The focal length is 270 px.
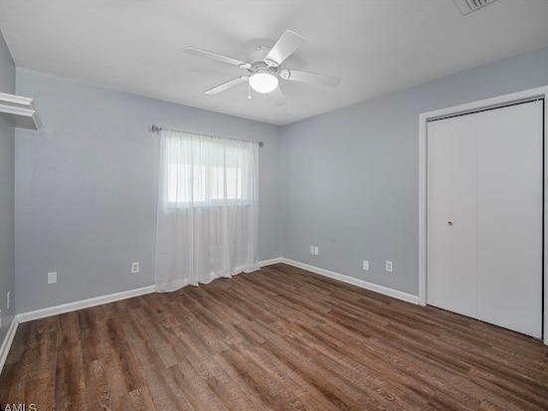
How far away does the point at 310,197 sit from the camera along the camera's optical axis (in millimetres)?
4399

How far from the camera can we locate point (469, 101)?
2598 millimetres

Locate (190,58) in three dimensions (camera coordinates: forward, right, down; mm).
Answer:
(2485, -741, -1316)

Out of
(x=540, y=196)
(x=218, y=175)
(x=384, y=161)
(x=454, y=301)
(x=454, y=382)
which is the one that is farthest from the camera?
(x=218, y=175)

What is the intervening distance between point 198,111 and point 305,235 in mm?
2497

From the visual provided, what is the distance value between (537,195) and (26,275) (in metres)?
4.81

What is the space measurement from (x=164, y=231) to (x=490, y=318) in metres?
3.77

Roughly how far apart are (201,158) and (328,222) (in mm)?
2086

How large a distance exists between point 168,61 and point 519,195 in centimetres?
340

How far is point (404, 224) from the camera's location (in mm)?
3144

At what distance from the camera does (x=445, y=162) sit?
9.31 feet

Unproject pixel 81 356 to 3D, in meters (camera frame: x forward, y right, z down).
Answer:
(2.19, -1.50, 1.18)

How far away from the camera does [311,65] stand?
255 centimetres

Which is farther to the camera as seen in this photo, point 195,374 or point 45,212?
point 45,212

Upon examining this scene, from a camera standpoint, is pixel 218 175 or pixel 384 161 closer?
pixel 384 161

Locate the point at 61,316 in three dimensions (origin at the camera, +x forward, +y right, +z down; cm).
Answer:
(290, -219, 115)

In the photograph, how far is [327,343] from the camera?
7.51 ft

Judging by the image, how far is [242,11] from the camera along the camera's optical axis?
1.83 m

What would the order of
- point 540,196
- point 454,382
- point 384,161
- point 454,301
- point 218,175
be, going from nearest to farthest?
point 454,382, point 540,196, point 454,301, point 384,161, point 218,175

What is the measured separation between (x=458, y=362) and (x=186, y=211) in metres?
3.37

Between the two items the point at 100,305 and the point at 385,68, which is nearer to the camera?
the point at 385,68

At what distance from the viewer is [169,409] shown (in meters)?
1.64

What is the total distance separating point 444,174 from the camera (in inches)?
112
